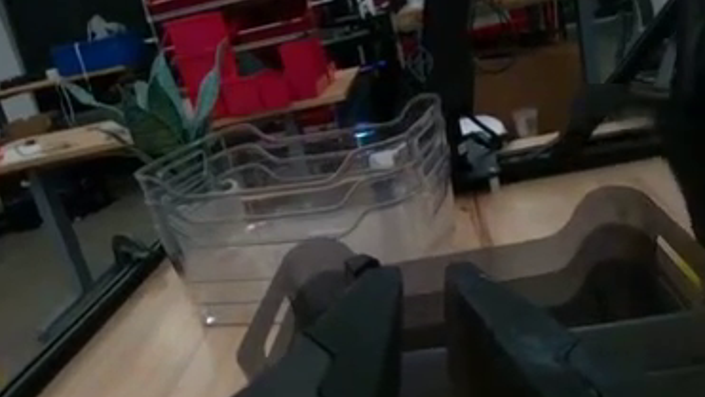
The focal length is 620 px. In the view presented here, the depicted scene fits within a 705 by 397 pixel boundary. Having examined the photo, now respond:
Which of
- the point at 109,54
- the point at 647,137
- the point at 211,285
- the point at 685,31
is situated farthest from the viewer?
the point at 109,54

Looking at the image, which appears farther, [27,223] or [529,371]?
[27,223]

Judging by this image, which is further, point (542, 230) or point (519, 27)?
point (519, 27)

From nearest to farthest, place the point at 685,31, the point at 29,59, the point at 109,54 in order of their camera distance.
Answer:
the point at 685,31 → the point at 109,54 → the point at 29,59

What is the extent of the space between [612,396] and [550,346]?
12 millimetres

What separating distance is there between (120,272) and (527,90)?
2.02m

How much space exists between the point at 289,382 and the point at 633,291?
12.40 inches

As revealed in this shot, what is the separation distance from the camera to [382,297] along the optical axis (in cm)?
8.8

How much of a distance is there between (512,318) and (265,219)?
0.47m

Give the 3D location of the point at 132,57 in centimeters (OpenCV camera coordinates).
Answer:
(-146.5, -93.8, 413.3)

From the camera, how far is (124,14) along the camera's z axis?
186.90 inches

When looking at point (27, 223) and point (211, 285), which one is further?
point (27, 223)

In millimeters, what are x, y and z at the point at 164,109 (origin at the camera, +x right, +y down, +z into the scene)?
(-215, -103, 712)

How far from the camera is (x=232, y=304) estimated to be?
57.0 centimetres

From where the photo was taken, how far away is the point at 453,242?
0.63 meters

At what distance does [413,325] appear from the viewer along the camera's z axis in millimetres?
371

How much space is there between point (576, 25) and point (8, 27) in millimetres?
4344

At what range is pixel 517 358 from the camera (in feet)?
0.23

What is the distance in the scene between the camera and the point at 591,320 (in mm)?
350

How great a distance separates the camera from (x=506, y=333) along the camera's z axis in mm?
77

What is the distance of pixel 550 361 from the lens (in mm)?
69

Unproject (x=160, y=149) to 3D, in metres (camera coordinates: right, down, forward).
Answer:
(-0.221, -0.057, 0.718)

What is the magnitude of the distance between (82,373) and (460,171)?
0.48 meters
